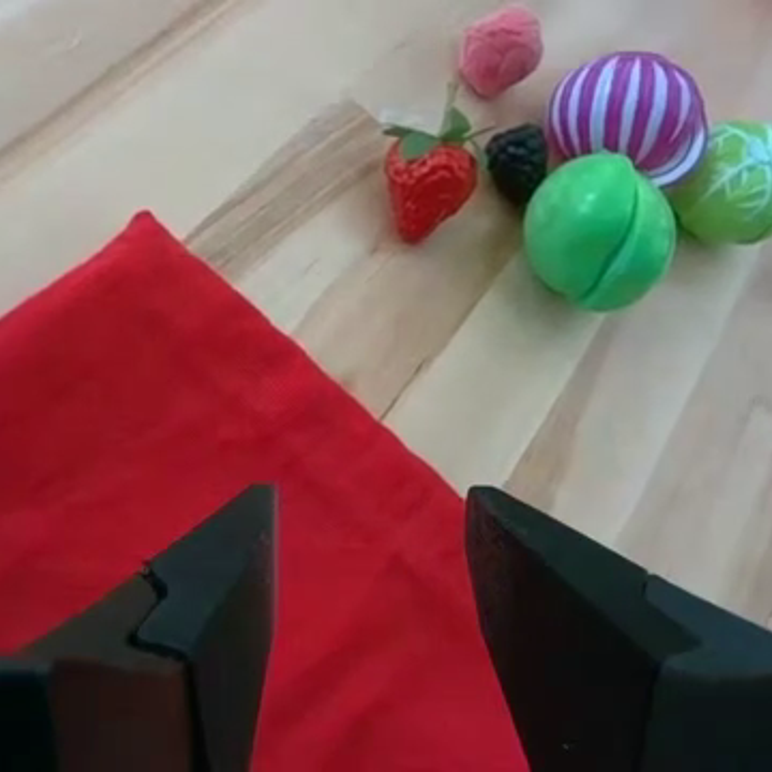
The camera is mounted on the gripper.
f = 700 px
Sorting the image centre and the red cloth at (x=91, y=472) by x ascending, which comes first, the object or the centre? the object
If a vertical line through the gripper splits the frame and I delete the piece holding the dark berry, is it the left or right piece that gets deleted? right
